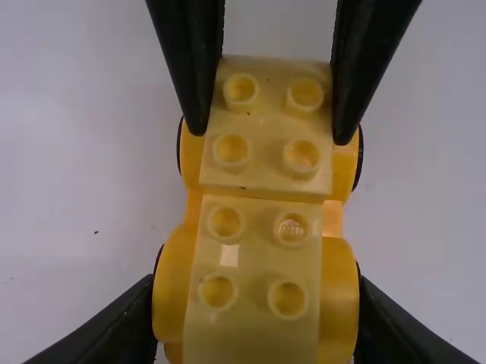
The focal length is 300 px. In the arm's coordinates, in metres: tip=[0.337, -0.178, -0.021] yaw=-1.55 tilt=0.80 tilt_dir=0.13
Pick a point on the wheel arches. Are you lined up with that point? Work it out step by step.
Wheel arches: pixel (176, 288)
Where the gripper would land if lowered vertically: (250, 292)
Offset right in the picture ≈ -0.016 m
Offset up in the picture ≈ 0.000 m
Picture right, in the arm's axes = (cos(yaw), sin(yaw)) = (cos(-1.55), sin(-1.55)) = (0.021, -1.000)
Picture up, in the arm's axes = (-sin(yaw), cos(yaw)) = (1.000, 0.021)
Move = offset right × picture right + offset up × picture up = -0.016 × (0.021, -1.000) + 0.000 × (1.000, 0.021) = (0.000, 0.016) m
Target = tip + move = (0.337, -0.178) + (0.000, 0.016) = (0.337, -0.162) m
Length of the move = √(0.000² + 0.016²) = 0.016 m
Lined up (within 0.02 m)? 0.016 < 0.02, so yes
